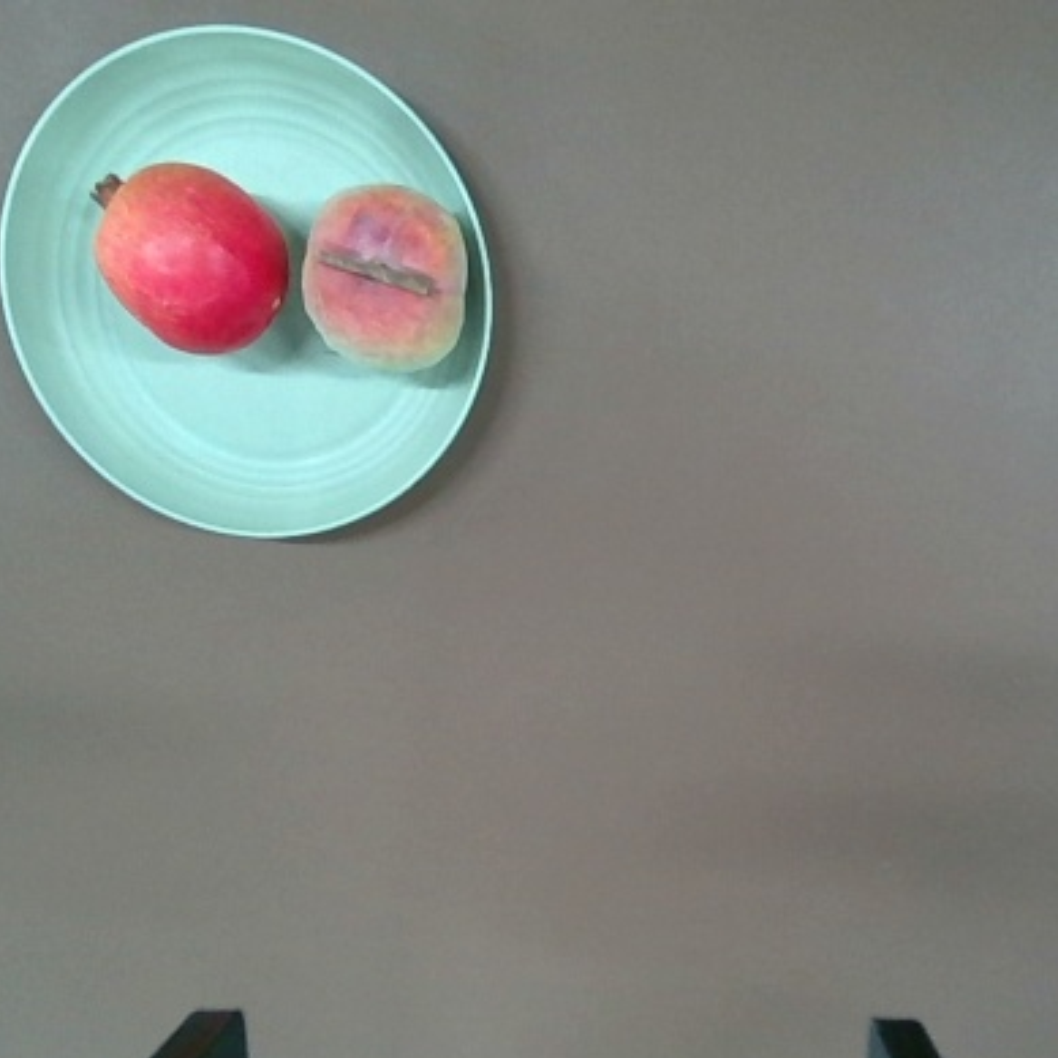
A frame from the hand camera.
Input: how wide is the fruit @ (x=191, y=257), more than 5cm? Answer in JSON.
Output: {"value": true}
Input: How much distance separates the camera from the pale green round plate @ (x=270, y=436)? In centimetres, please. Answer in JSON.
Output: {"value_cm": 52.6}
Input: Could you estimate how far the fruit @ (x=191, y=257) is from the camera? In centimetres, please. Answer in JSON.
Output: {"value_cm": 43.9}
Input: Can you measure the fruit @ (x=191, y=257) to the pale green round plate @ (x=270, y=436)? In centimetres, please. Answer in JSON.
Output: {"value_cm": 10.4}
